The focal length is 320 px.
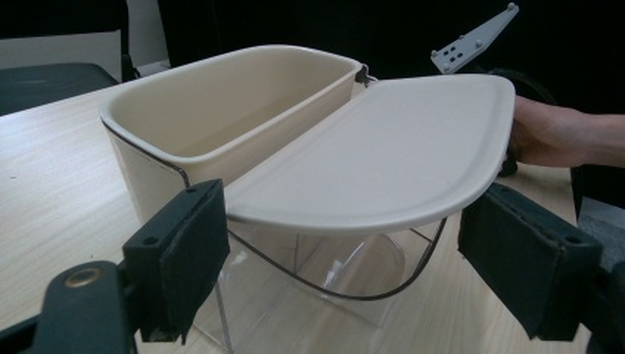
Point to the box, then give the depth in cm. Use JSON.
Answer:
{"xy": [220, 111], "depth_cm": 20.6}

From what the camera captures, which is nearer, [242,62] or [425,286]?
[242,62]

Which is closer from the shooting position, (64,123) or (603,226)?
(64,123)

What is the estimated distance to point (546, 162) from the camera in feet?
1.093

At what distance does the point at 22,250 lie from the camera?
0.234 m

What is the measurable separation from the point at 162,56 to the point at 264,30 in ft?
2.957

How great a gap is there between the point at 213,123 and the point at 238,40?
1.153 m

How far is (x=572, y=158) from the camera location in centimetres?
31.5

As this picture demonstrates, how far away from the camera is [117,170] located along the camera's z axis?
1.042 ft

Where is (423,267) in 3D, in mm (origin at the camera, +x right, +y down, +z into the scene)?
(86, 70, 246)

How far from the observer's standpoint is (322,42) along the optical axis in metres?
1.023

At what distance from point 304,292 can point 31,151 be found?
320 mm

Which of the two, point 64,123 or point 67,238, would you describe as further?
point 64,123

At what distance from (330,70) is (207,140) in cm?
9.8

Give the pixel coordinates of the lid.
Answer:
[383,148]

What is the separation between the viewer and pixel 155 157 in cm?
11.3

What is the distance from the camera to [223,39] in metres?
1.264

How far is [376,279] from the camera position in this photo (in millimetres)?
245

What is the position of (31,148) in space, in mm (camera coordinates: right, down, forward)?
(-294, -30, 332)
